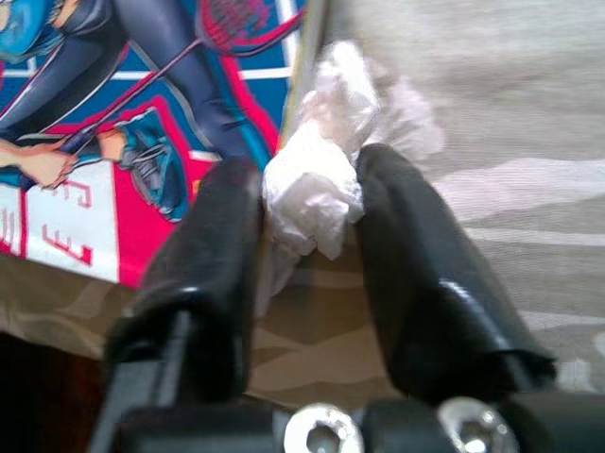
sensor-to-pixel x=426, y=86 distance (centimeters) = 10.3
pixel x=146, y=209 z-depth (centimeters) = 12.0
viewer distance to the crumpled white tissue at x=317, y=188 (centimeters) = 9.3
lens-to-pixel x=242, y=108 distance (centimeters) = 10.8
